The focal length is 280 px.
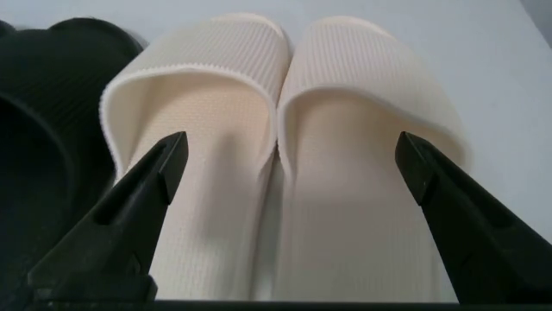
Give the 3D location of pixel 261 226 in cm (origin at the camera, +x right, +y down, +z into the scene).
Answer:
(-0.8, 4.6, 18.1)

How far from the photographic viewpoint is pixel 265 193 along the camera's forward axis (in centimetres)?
18.7

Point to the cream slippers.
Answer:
(336, 199)

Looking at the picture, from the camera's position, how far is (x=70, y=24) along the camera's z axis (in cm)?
20.9

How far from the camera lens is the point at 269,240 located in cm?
17.8

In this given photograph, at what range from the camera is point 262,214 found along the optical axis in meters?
0.184

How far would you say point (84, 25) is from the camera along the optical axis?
211 millimetres

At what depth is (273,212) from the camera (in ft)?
0.609

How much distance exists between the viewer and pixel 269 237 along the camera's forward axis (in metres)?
0.179

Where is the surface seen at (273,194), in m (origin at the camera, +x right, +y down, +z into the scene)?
(-0.001, 0.027, 0.190)

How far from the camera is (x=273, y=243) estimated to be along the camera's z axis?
0.177 meters
